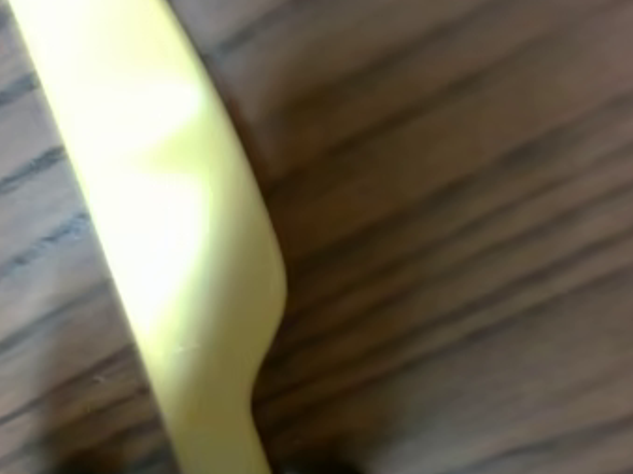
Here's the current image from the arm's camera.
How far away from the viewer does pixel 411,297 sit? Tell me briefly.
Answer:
The distance from the camera to pixel 411,297 is 9.1 cm.
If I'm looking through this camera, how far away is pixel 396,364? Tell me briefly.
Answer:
In this image, the depth of pixel 396,364 is roughly 9.3 cm.
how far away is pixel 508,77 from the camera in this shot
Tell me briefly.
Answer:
Along the camera's viewing axis, pixel 508,77 is 8.7 cm out.
